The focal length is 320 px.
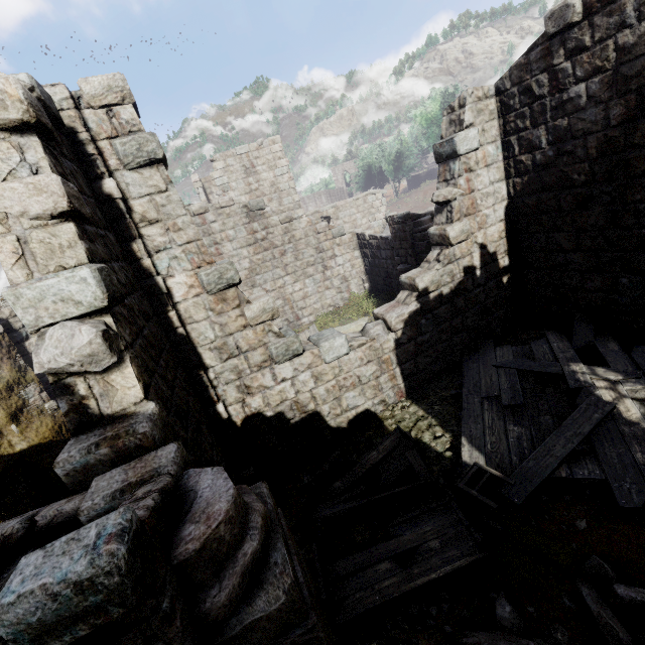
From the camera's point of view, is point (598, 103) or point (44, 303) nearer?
point (44, 303)

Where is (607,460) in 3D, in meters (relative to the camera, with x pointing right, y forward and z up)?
(4.28, 4.85, -2.07)

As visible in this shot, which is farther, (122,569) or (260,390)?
(260,390)

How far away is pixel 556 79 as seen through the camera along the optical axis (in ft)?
21.2

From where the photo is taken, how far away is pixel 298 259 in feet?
52.9

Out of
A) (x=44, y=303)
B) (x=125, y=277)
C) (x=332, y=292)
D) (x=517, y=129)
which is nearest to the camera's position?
(x=44, y=303)

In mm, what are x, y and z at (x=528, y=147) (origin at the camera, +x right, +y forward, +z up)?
(4758, 7445, 4037)

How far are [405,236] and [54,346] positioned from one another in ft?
38.2

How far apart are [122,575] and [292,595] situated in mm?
970

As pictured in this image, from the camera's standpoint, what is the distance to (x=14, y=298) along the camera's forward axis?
291 cm

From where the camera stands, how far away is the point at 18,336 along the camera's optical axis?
10453 millimetres

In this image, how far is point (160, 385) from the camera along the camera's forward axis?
13.2 ft

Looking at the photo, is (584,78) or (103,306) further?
(584,78)

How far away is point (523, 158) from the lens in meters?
7.64

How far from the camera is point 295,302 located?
16.5 metres

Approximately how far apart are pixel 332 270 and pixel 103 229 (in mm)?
12914

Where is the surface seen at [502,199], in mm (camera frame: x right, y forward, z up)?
(4654, 8344, 3194)

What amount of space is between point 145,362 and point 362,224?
67.4ft

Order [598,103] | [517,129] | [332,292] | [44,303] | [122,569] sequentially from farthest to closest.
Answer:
1. [332,292]
2. [517,129]
3. [598,103]
4. [44,303]
5. [122,569]

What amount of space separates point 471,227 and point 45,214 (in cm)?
827

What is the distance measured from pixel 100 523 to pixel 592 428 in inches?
263

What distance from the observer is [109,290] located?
10.7ft

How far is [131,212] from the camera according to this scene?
5.57 m
